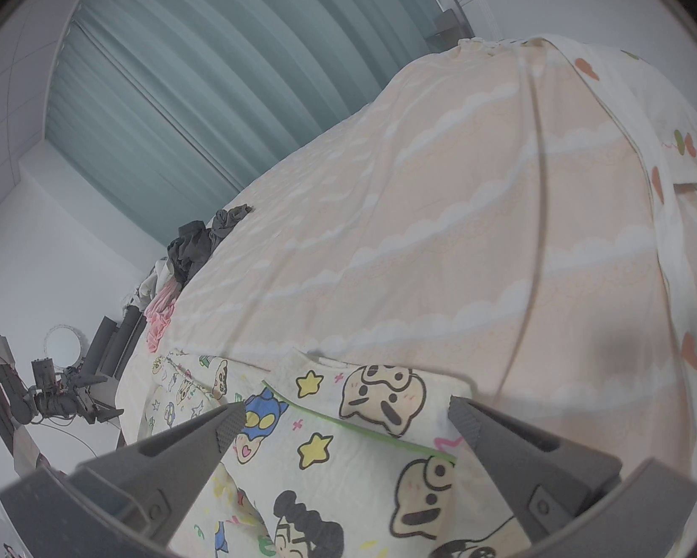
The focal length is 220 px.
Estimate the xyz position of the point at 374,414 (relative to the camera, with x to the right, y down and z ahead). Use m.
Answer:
(0.014, 0.071, 0.102)

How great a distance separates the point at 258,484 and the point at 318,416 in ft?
0.187

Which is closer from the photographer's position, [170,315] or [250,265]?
[250,265]

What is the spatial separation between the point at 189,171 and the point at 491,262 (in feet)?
6.955

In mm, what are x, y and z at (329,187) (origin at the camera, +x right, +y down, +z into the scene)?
(-31, -152, 348)

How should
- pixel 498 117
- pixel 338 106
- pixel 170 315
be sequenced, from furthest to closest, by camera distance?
pixel 338 106 > pixel 170 315 > pixel 498 117

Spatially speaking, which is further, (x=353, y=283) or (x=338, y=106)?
(x=338, y=106)

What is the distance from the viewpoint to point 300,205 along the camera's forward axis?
1.333 feet

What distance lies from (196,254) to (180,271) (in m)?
0.132

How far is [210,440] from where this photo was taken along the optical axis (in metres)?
0.055

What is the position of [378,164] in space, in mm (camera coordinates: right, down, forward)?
(33, -128, 230)

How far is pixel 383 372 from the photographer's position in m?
0.119

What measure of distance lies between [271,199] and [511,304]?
695 millimetres

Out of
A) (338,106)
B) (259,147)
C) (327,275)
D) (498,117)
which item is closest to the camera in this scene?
(498,117)

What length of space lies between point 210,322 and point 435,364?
40.0 cm

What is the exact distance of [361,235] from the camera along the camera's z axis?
0.682 feet

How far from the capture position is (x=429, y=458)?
7.4 cm

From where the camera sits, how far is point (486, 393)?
0.293 ft

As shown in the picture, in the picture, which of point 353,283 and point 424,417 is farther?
point 353,283

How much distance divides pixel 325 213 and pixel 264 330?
0.577 feet

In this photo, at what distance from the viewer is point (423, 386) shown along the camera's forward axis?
102 millimetres

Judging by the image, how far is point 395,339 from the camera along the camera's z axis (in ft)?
0.447

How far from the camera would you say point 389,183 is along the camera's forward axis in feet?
0.637
